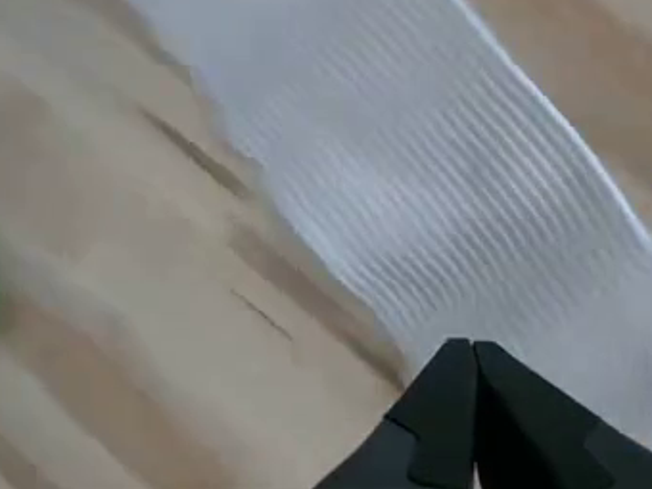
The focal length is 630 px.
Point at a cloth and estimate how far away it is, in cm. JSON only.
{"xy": [445, 192], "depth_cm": 17.3}
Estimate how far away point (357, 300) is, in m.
0.185
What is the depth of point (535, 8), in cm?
16.1
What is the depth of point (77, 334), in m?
0.216
